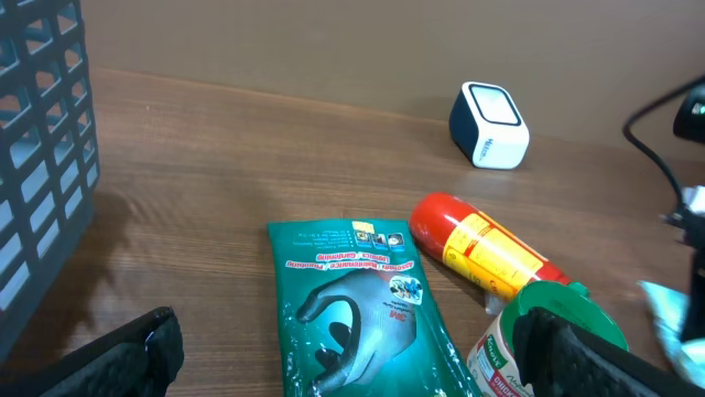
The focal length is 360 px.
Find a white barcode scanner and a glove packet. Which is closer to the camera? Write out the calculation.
White barcode scanner: pixel (488, 127), depth: about 50.6 cm
Glove packet: pixel (368, 346), depth: about 24.6 cm
Compare the depths: 24.6 < 50.6
Closer: glove packet
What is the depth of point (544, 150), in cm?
63.7
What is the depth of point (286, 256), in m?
0.297
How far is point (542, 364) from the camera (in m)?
0.087
